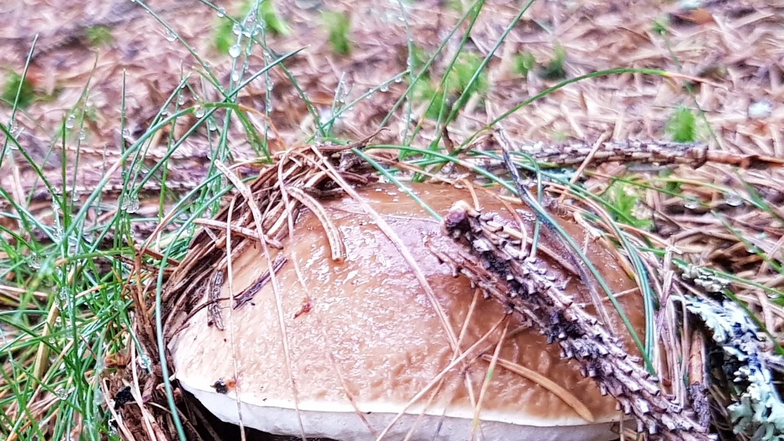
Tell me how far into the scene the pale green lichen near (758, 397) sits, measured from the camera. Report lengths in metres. 0.230 m
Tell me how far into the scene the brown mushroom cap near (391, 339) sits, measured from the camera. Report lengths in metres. 0.216 m
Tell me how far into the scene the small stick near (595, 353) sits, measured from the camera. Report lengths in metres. 0.208 m
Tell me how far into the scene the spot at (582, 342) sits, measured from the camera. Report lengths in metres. 0.209 m
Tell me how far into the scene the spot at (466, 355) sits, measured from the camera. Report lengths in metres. 0.215 m
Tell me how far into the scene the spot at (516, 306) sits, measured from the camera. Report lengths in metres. 0.218 m
